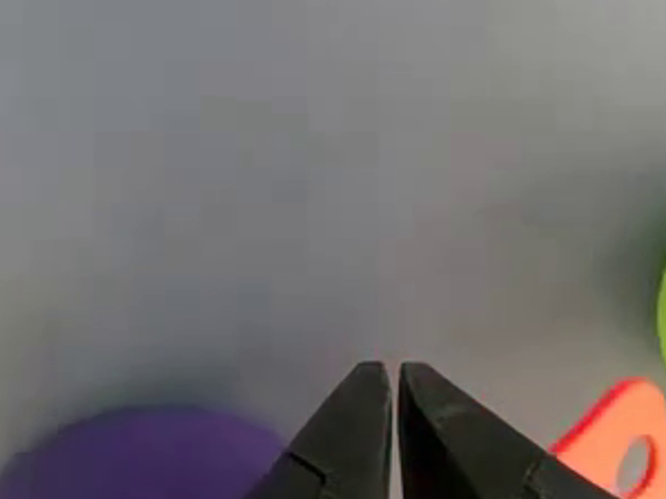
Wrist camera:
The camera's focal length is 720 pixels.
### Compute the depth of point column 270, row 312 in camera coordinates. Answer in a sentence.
It's 148 millimeters away.

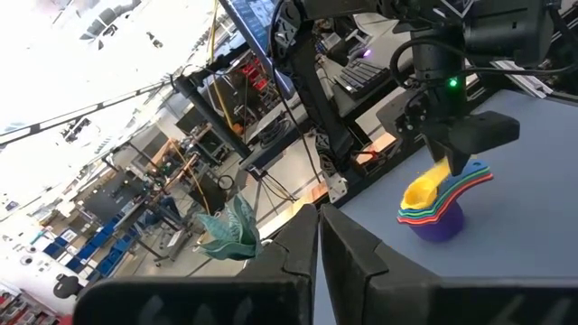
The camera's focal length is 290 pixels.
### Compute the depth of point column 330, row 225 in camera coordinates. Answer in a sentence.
It's 86 millimeters away.

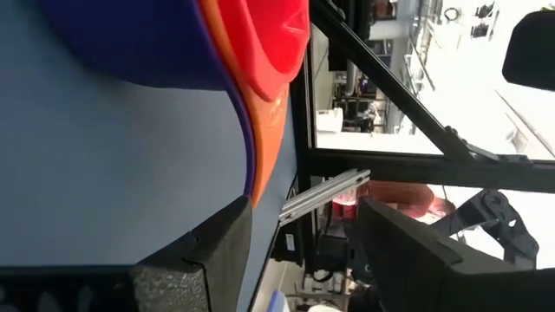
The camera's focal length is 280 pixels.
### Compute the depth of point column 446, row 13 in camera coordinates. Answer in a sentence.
It's 2703 millimeters away.

